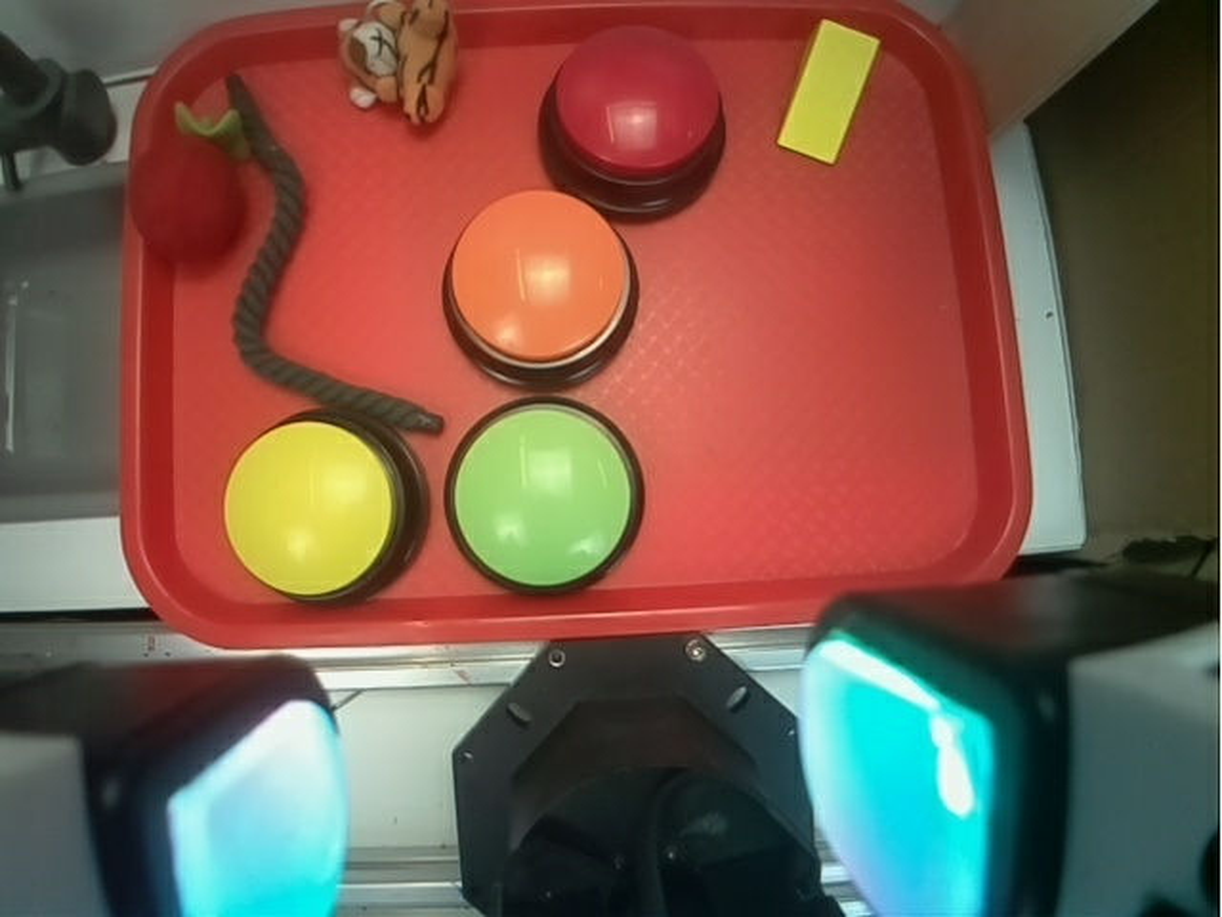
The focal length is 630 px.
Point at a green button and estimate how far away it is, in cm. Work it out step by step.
Location: (543, 495)
Endpoints: (447, 495), (640, 495)
Size in pixels = 640 − 447 = 193 px
Physical size ≈ 7.8 cm
Distance from the camera = focal length × physical size / size in pixels = 630 × 7.8 / 193 = 25.5 cm
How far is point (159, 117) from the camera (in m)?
0.282
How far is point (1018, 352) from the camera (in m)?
0.286
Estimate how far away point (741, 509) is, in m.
0.287
